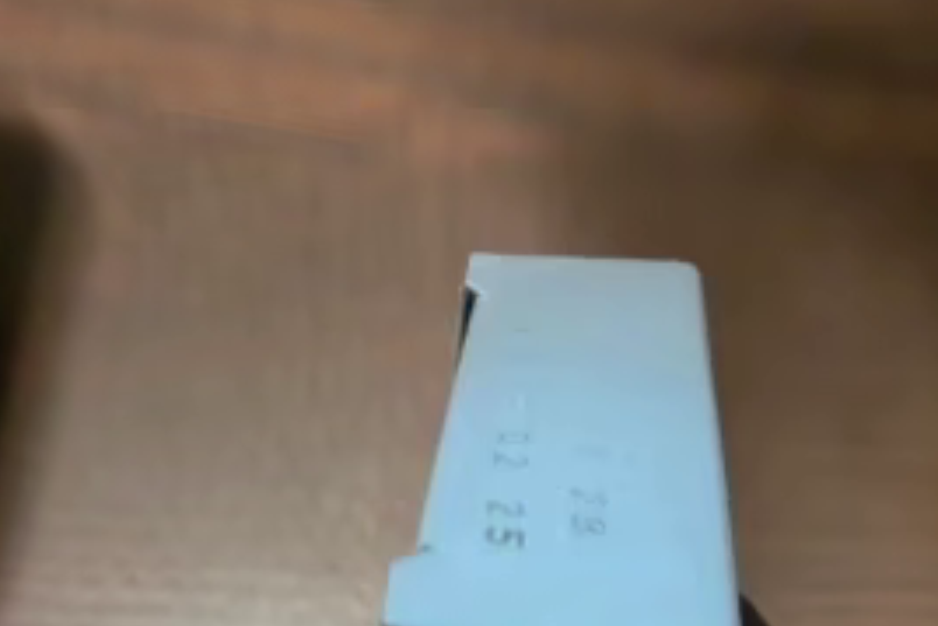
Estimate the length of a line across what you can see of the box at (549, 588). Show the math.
True span ≈ 2.5 cm
Edges: (388, 612), (734, 561)
Span in the image = √((734 - 388)² + (612 - 561)²) = 350 px
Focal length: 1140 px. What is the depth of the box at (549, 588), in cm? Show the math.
Distance from the camera = focal length × true span / span in the image = 1140 × 2.5 / 350 = 8.1 cm
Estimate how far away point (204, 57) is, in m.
0.240
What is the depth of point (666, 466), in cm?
9.1
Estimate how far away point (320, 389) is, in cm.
23.3
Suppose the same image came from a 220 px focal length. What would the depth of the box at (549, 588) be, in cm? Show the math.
Distance from the camera = focal length × true span / span in the image = 220 × 2.5 / 350 = 1.6 cm
